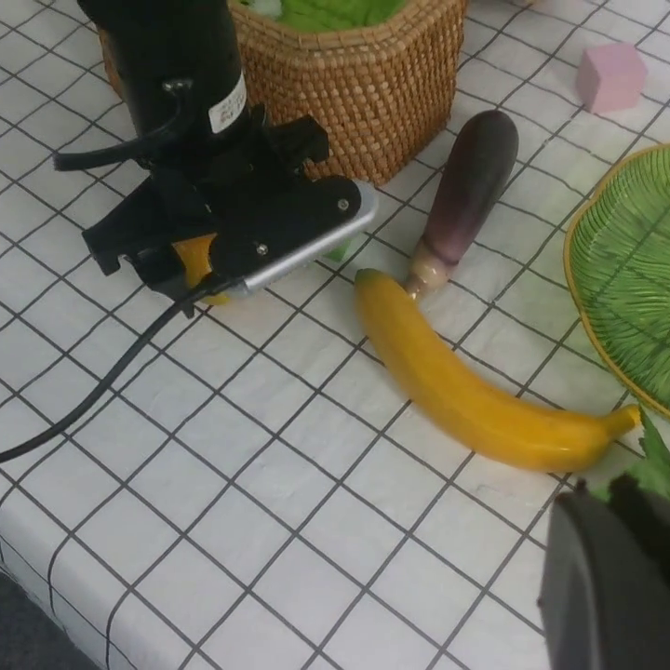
If the robot grabbed at the view's centre and missed the eggplant, on which side of the eggplant did that attempt land, right or left?
Answer:
left
After mirroring the image top-to-bottom, is the eggplant on the right or left side?
Answer:
right
With x increasing rightward, is the step dx from the image centre to the banana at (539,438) positive?
Answer:
yes
Between the banana and the image centre, which has the larger pixel x-coordinate, the object or the centre?
Answer:
the object
